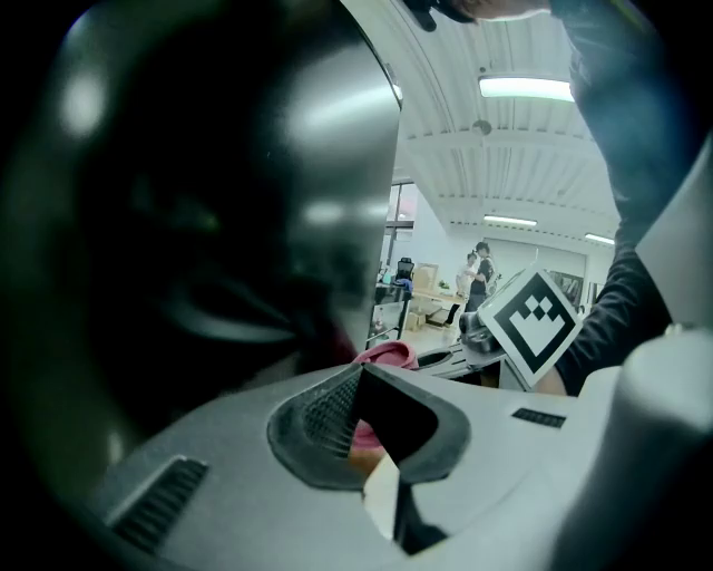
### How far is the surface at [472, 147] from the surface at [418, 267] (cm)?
It comes to 416.8cm.

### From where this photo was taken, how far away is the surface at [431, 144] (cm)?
It's 182.8cm away.

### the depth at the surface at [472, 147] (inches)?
61.4in, roughly.

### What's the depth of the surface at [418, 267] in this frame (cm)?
The depth is 551.1cm.

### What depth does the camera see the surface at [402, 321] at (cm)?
I'd estimate 198.9cm.

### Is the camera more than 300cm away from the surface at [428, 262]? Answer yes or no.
Yes

